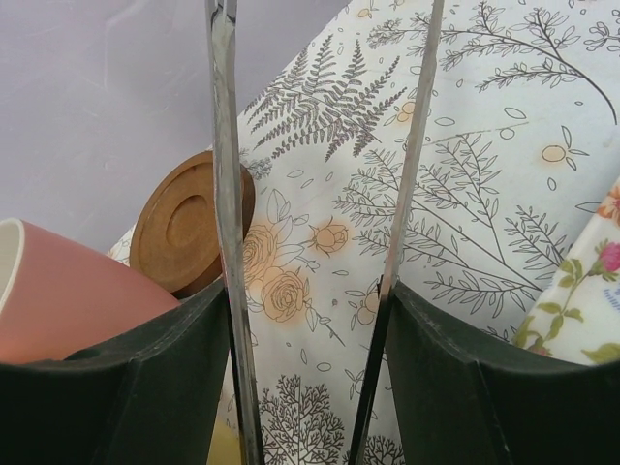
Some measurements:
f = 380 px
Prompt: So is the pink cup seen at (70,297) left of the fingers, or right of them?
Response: left

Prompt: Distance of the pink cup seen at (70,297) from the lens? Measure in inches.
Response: 6.1

